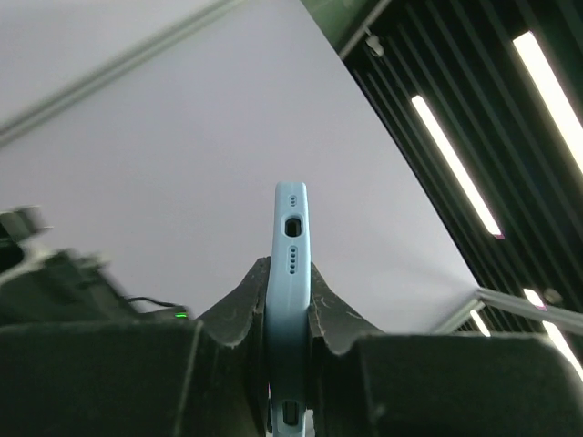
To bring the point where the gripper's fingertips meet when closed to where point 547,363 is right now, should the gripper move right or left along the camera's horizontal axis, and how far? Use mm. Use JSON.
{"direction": "right", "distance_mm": 25}

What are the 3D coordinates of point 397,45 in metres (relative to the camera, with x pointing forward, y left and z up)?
(2.337, -0.695, 1.173)

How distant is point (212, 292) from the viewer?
34.78 inches

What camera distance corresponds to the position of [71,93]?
79.7 centimetres

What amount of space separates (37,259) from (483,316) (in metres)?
4.247

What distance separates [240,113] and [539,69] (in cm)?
160.1

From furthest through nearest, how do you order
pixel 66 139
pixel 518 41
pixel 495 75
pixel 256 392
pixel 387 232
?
1. pixel 495 75
2. pixel 518 41
3. pixel 387 232
4. pixel 66 139
5. pixel 256 392

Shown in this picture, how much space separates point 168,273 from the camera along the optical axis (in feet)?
2.827

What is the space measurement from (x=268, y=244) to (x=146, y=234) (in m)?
0.296

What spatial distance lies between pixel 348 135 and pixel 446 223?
2361 mm

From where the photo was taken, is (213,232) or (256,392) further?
(213,232)

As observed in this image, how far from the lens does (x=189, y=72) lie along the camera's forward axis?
2.810ft

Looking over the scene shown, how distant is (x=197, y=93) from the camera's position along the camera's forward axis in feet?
2.825

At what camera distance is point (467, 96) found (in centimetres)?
212.6

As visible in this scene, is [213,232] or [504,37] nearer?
[213,232]

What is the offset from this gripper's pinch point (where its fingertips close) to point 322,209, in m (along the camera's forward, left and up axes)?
(0.775, -0.077, 0.050)

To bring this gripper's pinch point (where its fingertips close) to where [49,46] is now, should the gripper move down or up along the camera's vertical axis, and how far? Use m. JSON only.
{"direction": "up", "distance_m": 0.350}

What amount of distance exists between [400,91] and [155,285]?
7.574 feet

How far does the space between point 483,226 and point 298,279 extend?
2.960 metres

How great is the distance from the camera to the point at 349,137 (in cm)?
92.9

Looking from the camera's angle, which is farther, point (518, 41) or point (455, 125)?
point (455, 125)

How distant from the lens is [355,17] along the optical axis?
235.6cm

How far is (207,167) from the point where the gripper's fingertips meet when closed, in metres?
0.766

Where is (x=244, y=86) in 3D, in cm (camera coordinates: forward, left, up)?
(88.0, 12.0, 33.8)

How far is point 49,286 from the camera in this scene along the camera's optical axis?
22.5cm

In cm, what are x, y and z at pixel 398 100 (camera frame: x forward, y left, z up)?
(262.5, -78.4, 90.1)

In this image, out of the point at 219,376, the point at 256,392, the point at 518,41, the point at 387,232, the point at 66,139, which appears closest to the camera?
the point at 219,376
